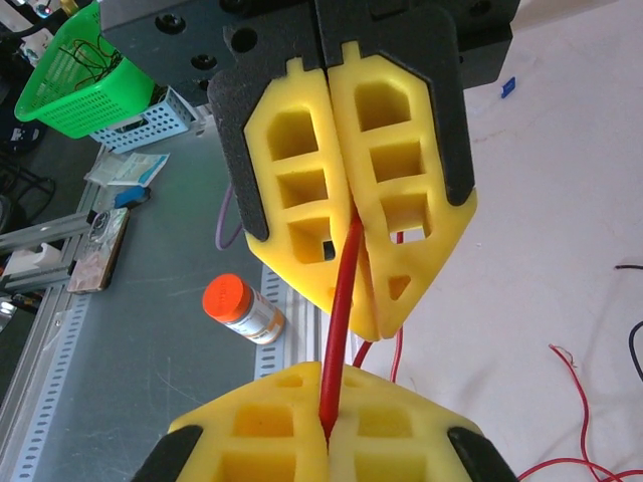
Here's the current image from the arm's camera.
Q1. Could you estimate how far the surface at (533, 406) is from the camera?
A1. 37.2 centimetres

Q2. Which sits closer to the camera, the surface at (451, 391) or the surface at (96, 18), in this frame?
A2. The surface at (451, 391)

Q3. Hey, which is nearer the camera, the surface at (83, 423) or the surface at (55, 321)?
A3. The surface at (83, 423)

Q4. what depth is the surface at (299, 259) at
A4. 9.6 centimetres

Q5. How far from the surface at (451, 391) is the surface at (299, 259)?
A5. 37.1 centimetres

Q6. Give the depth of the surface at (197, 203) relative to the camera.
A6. 69.2 centimetres

